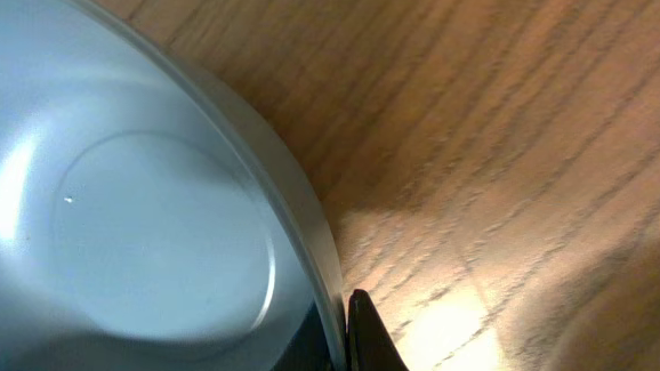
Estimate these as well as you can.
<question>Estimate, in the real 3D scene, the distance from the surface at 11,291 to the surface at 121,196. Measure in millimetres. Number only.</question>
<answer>56</answer>
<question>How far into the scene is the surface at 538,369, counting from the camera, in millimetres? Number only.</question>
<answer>119</answer>
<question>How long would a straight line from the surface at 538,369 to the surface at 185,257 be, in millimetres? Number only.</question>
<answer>125</answer>
